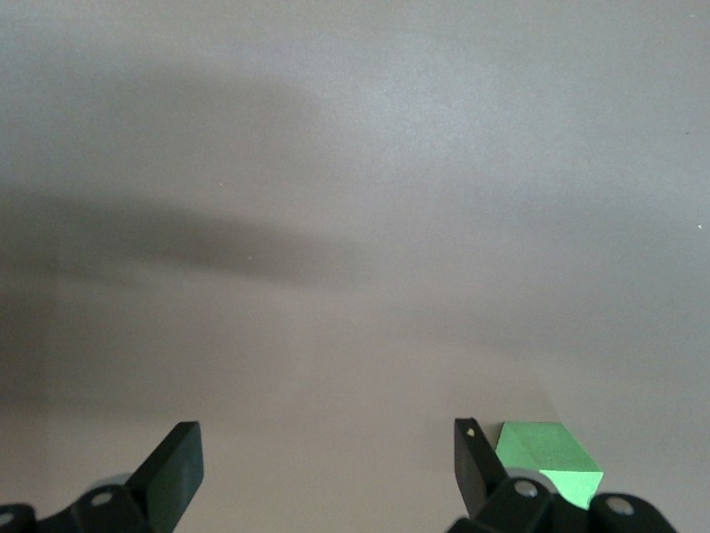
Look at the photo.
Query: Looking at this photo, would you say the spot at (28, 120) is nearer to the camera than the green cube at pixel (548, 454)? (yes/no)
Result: yes
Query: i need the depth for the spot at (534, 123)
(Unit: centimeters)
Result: 29.9 centimeters
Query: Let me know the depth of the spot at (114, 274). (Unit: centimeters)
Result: 29.9 centimeters
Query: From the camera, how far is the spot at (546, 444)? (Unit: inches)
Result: 14.7 inches
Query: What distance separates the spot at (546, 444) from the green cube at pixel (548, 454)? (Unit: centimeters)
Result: 1.3 centimeters
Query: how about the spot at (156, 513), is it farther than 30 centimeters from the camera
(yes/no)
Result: no
